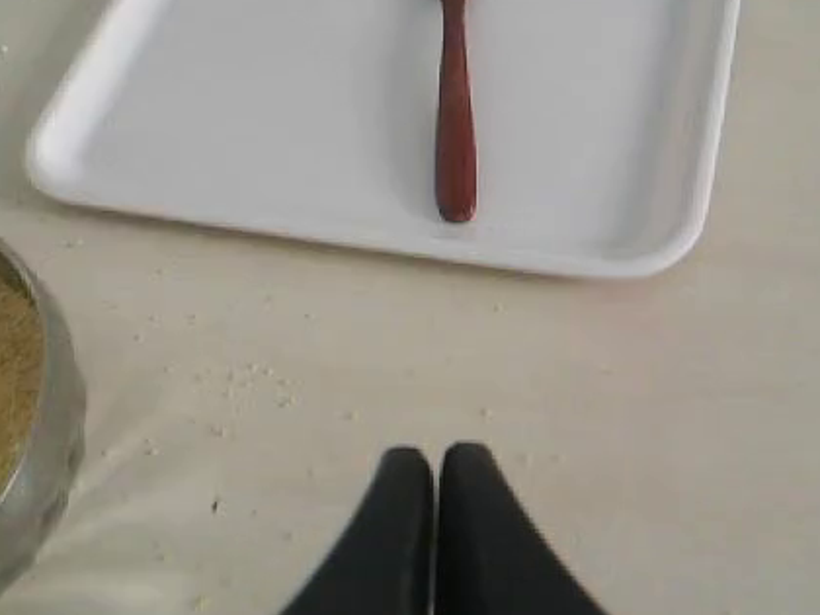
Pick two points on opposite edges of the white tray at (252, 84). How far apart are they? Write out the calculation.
Physical size ≈ 26.1 cm
Edge pixels: (105, 13), (723, 96)
Size in pixels = sqrt((723 - 105)^2 + (96 - 13)^2) = 624 px
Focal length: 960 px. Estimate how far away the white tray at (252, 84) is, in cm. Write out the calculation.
Distance from the camera = focal length * physical size / size in pixels = 960 * 26.1 / 624 = 40.2 cm
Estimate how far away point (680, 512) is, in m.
0.283
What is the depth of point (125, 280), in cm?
35.7
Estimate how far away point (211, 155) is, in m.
0.380
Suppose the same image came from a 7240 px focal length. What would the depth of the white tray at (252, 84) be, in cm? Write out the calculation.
Distance from the camera = focal length * physical size / size in pixels = 7240 * 26.1 / 624 = 302.8 cm
